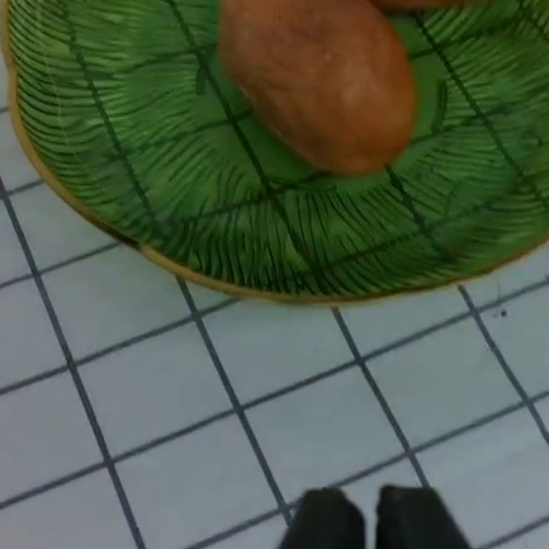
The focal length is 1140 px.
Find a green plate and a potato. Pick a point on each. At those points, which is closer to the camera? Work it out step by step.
Green plate: at (154, 151), depth ≈ 45.2 cm
Potato: at (311, 47), depth ≈ 40.4 cm
Comparison: 40.4 < 45.2
Answer: potato
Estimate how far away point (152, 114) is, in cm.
46.0
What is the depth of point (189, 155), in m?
0.452
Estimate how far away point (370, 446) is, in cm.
40.1
